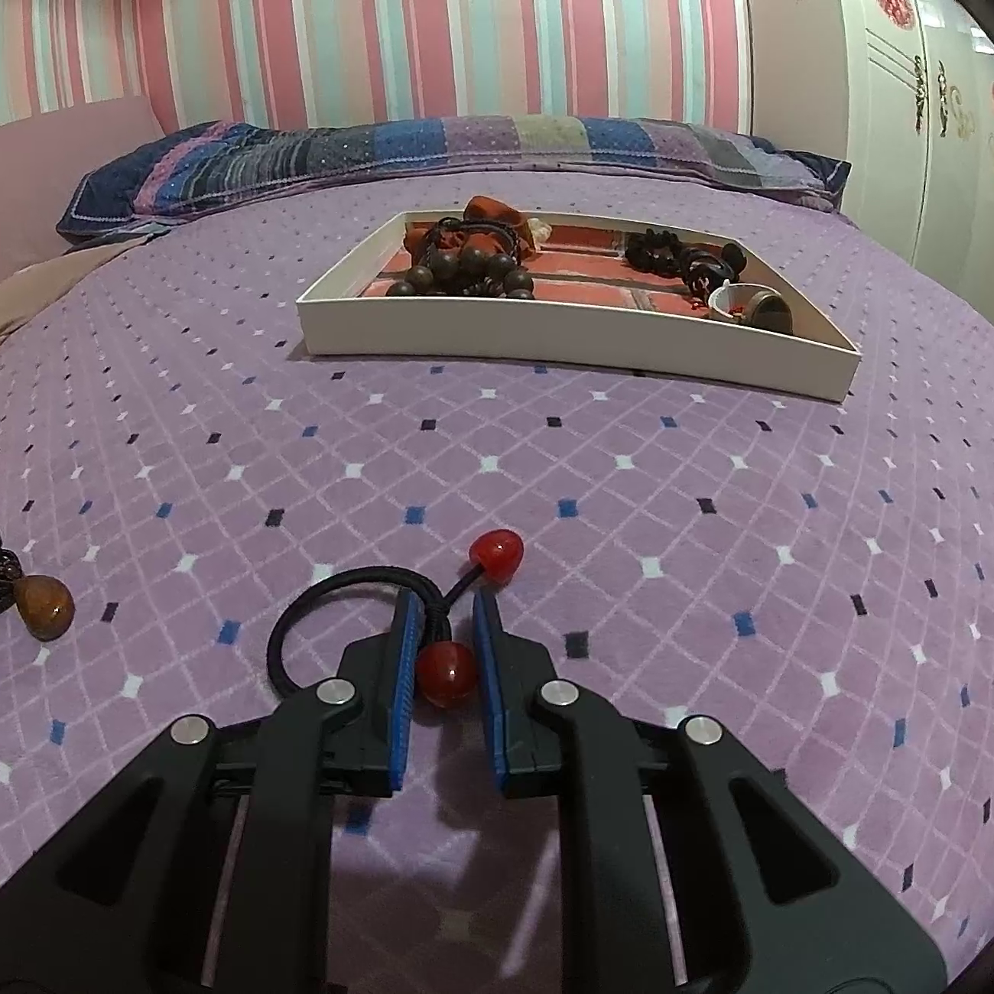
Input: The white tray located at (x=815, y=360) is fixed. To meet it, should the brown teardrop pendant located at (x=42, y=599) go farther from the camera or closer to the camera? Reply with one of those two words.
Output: Farther.
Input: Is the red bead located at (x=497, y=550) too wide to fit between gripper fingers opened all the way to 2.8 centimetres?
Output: No.
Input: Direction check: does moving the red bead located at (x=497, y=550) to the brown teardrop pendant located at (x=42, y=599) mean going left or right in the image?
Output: Left.
